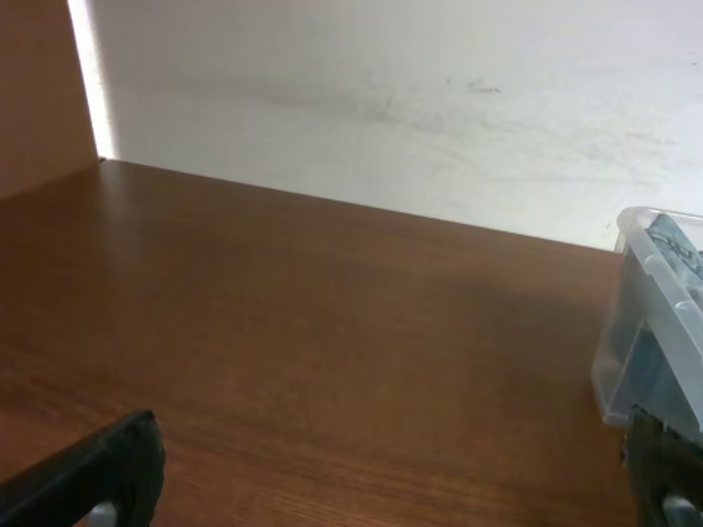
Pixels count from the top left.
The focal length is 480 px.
Identify the one closer to the camera: the spot at pixel (239, 502) or the spot at pixel (653, 458). Reply in plain English. -> It's the spot at pixel (653, 458).
Identify the one closer to the camera: the spot at pixel (202, 237) or the spot at pixel (602, 489). Reply in plain English. -> It's the spot at pixel (602, 489).
Identify the one closer to the camera: the spot at pixel (369, 283) or the spot at pixel (517, 412). Reply in plain English. -> It's the spot at pixel (517, 412).
Tell me how far it is between the spot at pixel (653, 458) and the spot at pixel (369, 283). I need it in m. Reply in plain English. -> That's roughly 0.398 m.
